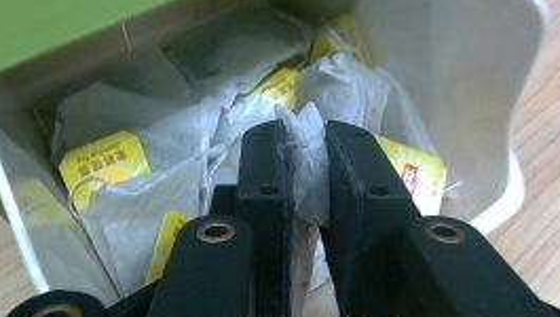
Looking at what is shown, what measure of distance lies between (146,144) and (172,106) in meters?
0.019

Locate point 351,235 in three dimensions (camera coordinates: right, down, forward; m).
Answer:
(0.012, 0.013, 0.081)

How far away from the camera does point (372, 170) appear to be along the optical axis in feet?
0.286

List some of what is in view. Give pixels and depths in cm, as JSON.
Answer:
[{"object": "white box", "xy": [472, 51], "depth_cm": 14.4}]

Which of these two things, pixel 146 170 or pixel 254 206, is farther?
pixel 146 170

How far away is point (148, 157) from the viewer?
0.165m

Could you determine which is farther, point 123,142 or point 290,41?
point 290,41

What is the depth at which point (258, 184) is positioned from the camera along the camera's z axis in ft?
0.272

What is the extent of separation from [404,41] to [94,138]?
11.8 cm

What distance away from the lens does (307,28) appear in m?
0.196

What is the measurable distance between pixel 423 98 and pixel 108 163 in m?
0.116

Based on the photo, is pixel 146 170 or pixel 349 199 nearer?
pixel 349 199

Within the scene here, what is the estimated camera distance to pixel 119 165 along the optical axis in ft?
0.514

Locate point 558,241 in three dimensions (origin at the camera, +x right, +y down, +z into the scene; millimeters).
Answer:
(125, 37, 211)

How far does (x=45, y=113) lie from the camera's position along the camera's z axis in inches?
6.77

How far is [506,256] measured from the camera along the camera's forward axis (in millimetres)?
207

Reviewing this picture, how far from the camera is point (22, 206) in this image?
8.9cm

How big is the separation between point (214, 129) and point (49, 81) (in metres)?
0.069
